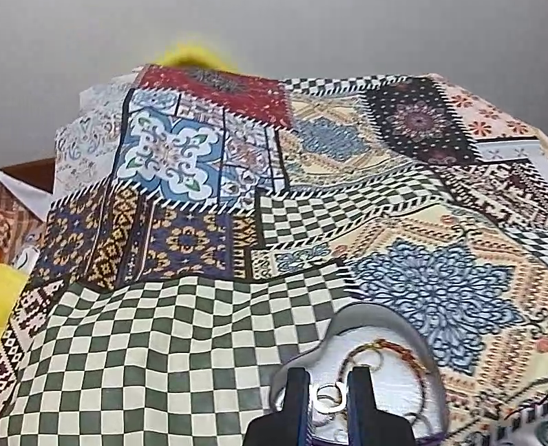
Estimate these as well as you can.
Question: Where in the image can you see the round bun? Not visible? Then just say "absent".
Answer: absent

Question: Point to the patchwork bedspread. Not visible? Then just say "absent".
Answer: (166,340)

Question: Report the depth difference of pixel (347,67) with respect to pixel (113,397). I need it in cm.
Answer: Approximately 114.6 centimetres

